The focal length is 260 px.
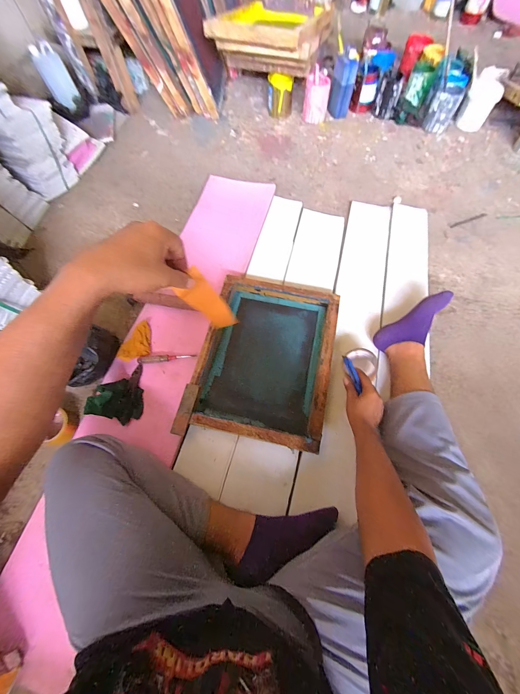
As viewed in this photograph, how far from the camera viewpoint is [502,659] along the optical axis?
498 mm

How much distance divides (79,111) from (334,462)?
5.400 ft

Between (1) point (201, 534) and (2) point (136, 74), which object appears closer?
(1) point (201, 534)

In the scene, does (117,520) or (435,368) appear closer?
(117,520)

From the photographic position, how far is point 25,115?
0.848 metres

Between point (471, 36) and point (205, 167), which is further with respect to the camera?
point (471, 36)

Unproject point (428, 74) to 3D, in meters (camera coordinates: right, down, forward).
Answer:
(0.666, -1.075, 1.041)

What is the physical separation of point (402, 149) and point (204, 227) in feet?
2.878

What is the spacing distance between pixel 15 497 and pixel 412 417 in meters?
0.914

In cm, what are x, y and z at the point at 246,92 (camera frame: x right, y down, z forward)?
(-6.3, -115.7, 119.8)

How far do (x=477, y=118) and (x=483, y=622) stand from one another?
1.619 metres

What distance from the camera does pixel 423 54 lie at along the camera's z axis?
1.077m

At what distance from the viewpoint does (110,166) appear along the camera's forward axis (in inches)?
42.58

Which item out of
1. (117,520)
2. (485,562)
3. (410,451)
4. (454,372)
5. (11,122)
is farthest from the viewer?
(11,122)

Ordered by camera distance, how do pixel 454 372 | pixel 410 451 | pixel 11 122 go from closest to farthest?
pixel 410 451
pixel 454 372
pixel 11 122

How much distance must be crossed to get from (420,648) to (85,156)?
1.574 metres

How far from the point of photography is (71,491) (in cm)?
49.3

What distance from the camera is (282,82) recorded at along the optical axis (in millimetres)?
1067

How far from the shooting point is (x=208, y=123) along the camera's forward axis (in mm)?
1173

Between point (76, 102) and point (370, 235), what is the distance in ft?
4.291

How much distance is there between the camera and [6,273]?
2.286ft

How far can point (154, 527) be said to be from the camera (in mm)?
509

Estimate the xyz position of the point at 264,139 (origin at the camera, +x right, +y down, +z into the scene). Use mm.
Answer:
(17, -883, 1124)
